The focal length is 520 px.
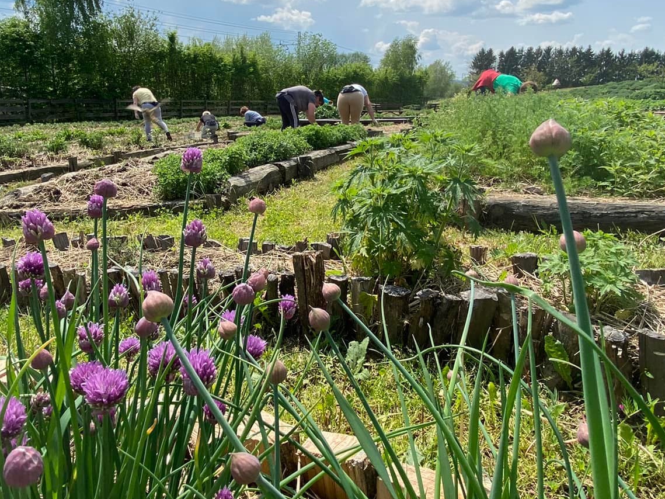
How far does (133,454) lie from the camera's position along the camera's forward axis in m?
0.97

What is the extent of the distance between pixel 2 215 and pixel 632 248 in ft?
17.0

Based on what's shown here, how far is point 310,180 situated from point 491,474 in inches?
271

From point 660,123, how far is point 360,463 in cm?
704

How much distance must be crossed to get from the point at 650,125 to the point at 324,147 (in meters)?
5.56

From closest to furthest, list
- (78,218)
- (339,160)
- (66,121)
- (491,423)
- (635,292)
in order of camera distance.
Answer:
(491,423) → (635,292) → (78,218) → (339,160) → (66,121)

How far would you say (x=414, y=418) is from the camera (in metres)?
2.28

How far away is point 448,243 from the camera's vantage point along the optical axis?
3.75m

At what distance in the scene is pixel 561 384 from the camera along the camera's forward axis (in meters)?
2.65

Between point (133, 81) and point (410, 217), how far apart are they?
87.5ft

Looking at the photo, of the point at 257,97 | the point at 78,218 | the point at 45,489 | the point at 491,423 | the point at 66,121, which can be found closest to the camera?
the point at 45,489

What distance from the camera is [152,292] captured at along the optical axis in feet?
2.47

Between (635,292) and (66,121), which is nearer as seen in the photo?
(635,292)

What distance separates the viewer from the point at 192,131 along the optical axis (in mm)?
14361

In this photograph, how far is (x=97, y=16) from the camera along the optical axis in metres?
24.6

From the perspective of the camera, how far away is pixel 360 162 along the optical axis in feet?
12.0

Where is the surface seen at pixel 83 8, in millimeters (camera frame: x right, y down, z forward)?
(-12629, -12190, 24219)

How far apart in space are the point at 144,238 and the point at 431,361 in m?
2.13

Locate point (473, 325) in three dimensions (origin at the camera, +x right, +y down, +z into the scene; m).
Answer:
(0.65, 0.34, 2.63)

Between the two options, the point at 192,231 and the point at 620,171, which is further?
the point at 620,171

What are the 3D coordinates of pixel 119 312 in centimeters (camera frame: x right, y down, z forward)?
(-55, 16, 132)

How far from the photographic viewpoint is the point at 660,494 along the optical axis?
205cm
